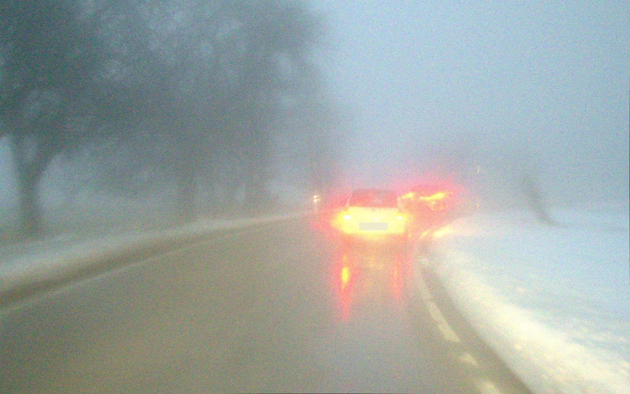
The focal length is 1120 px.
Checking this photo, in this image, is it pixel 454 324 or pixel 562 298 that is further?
pixel 562 298

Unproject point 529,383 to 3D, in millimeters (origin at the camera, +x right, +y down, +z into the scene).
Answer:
(1686, 1470, 8741)

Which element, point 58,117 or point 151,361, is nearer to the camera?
point 151,361

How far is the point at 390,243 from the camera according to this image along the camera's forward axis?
25999 millimetres

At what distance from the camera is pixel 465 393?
8117 mm

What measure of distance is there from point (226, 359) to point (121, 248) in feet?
43.3

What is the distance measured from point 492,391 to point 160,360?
2811 mm

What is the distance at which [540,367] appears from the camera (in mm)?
9505

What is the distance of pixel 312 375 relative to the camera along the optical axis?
28.1 feet

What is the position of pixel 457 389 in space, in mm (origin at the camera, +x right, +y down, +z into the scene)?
(1057, 1423, 8212)

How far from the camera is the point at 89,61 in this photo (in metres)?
21.7

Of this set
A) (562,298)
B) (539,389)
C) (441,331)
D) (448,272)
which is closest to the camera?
(539,389)

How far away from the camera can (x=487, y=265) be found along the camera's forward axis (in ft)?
61.6

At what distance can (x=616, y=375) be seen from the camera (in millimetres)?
8484

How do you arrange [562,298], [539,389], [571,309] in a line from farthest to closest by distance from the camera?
[562,298] → [571,309] → [539,389]

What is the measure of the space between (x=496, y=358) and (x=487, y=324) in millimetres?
2640

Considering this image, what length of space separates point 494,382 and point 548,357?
4.80 feet

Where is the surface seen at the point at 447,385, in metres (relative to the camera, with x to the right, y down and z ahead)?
(1.00, 1.42, 8.35)

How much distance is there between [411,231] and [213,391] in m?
18.3

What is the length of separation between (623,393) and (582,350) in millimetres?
1581

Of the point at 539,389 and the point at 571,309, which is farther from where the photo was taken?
the point at 571,309

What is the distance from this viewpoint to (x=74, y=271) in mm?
17895

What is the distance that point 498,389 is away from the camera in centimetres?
835
